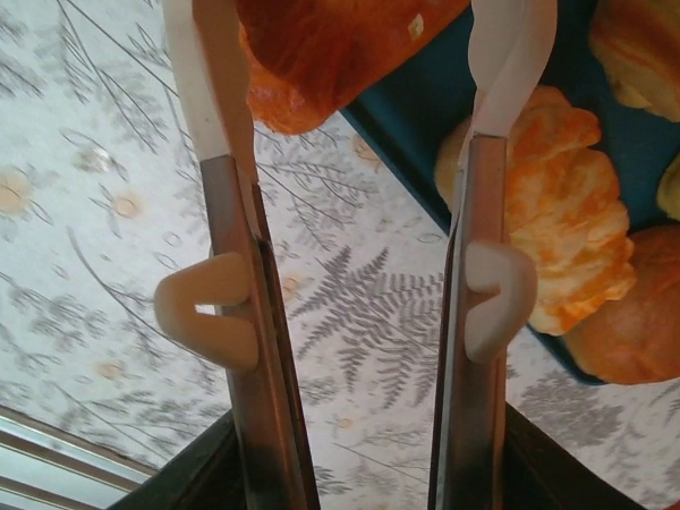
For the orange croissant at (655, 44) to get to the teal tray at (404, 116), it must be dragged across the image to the left.
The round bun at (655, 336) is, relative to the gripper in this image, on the right.
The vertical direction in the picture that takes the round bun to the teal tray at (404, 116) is up.
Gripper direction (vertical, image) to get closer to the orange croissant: up.
